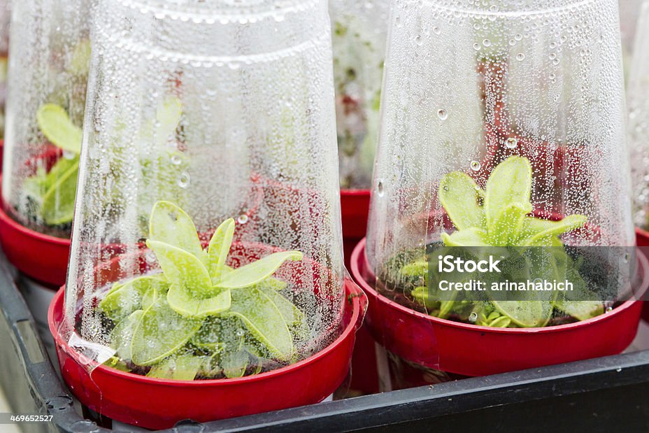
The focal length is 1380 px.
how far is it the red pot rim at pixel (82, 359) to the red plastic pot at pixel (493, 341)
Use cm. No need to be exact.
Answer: 12
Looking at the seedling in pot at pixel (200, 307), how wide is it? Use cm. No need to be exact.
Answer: 6
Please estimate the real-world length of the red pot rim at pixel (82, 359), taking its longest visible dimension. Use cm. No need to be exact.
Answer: 9
